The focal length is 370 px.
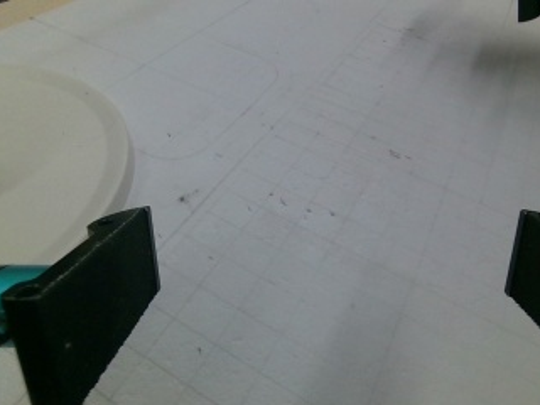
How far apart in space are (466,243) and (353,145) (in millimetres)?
101

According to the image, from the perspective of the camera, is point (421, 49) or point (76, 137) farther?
point (421, 49)

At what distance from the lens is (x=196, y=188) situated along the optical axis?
22.8cm

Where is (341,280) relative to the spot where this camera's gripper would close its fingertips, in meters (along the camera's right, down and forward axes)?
(0.021, 0.034, 0.080)

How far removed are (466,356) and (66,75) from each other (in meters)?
0.331

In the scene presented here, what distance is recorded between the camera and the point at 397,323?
0.179 meters

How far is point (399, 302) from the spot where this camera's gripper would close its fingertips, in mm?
99

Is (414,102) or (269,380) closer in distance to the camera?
(269,380)

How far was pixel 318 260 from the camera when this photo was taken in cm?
19.9

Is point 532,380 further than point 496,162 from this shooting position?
No

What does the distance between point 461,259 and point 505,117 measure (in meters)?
0.164

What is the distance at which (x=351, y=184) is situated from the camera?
0.776 feet

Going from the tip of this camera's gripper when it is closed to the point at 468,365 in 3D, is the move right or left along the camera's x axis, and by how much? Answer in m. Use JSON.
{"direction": "right", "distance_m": 0.077}

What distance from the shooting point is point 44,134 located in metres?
0.235

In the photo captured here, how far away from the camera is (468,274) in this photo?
0.198 metres

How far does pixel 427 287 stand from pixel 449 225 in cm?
5.0

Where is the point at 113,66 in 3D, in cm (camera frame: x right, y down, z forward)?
(-12.6, -11.0, 30.5)

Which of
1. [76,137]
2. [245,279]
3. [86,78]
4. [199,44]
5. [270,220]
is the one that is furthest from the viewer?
[199,44]

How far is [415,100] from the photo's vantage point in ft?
0.992

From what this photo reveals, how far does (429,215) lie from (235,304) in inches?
5.18

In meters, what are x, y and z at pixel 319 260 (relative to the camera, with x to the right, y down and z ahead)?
(0.028, 0.032, 0.199)

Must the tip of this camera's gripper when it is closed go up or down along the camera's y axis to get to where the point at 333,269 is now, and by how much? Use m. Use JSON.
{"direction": "down", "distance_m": 0.029}

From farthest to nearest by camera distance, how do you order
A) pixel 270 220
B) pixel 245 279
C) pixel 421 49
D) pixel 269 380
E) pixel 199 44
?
pixel 421 49 → pixel 199 44 → pixel 270 220 → pixel 245 279 → pixel 269 380

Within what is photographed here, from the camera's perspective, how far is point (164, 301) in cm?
18.1

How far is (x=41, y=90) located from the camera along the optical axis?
26.2cm

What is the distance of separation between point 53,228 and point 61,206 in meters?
0.014

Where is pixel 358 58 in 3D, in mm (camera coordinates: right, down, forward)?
(84, -137, 341)
